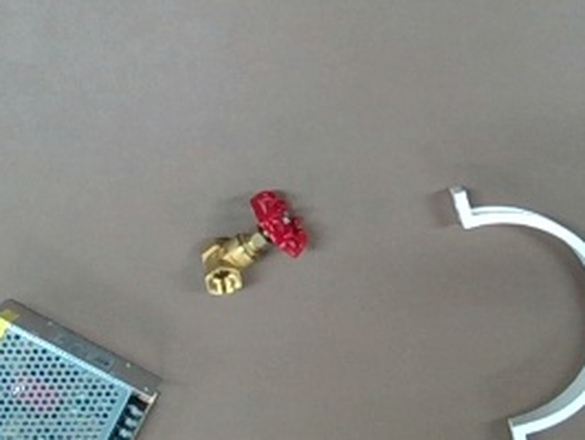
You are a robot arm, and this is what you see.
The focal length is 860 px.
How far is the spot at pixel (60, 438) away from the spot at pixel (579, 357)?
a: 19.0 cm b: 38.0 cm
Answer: b
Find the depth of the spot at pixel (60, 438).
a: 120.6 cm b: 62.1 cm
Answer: b
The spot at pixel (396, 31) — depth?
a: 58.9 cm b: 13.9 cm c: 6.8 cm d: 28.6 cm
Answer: a
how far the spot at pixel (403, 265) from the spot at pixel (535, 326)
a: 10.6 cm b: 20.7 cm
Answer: a
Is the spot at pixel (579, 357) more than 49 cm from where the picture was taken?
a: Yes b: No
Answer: a
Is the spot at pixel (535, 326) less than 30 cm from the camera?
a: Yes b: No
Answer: b
